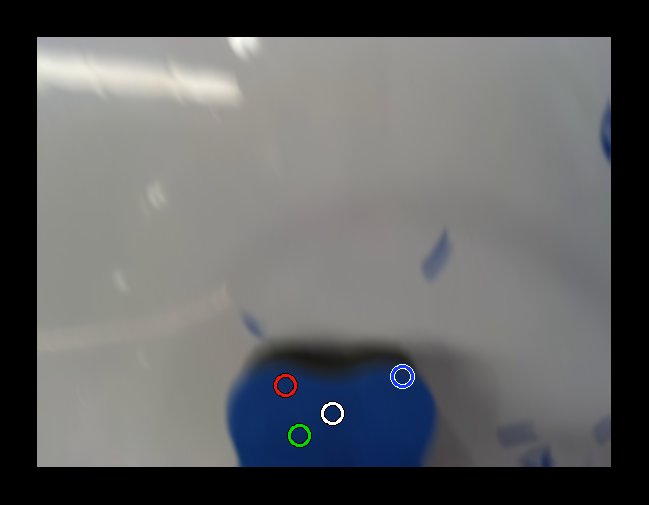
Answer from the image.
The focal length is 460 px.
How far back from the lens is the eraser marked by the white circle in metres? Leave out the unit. 0.082
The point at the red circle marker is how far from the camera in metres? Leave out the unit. 0.082
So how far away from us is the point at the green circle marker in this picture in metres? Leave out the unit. 0.082
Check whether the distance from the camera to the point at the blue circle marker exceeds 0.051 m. Yes
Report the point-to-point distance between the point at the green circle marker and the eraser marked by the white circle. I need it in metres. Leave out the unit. 0.008
